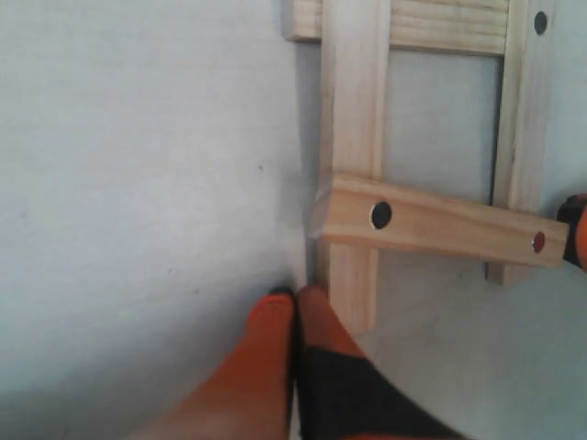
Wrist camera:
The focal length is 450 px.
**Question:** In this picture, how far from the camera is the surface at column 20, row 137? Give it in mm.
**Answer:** 93mm

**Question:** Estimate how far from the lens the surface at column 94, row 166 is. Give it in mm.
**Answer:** 100mm

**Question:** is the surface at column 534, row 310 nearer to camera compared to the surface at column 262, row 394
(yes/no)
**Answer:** no

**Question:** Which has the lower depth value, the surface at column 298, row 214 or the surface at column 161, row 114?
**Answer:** the surface at column 161, row 114

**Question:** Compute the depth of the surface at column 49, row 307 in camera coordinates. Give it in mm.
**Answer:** 98mm

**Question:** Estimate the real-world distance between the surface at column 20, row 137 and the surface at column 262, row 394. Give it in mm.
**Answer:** 70mm

